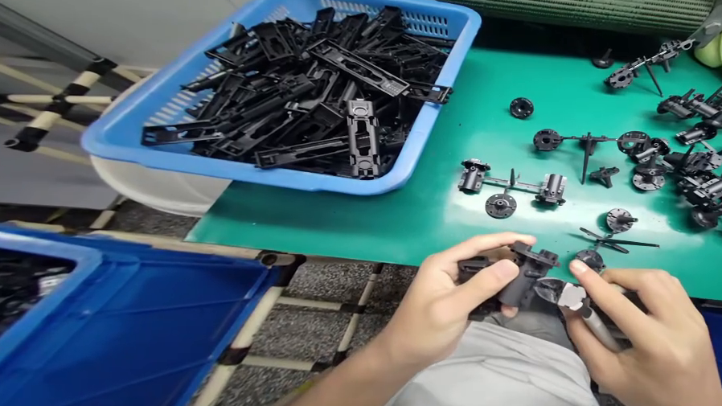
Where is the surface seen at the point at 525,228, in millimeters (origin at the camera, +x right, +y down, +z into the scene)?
(171, 45, 269)

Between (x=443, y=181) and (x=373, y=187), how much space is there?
4.70 inches

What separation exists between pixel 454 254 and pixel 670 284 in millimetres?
146

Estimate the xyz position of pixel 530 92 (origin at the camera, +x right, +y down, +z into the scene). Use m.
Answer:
(0.226, -0.223, 0.327)

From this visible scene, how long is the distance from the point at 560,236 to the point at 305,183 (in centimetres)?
25.9

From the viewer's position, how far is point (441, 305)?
0.157m

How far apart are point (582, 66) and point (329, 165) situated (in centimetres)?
43.6

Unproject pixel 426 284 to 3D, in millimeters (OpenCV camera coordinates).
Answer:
(38, 70, 180)

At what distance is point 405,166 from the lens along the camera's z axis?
23.8cm

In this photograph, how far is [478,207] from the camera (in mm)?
302

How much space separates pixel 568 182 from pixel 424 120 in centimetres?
20.4

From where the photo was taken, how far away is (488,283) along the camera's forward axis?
14.8 cm

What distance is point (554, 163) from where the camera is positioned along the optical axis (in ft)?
0.935

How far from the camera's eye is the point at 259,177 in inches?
10.97

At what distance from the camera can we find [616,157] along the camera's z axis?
0.816 feet

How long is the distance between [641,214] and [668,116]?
0.232 m

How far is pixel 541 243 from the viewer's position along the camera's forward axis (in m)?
0.257

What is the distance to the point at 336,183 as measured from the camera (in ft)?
0.835
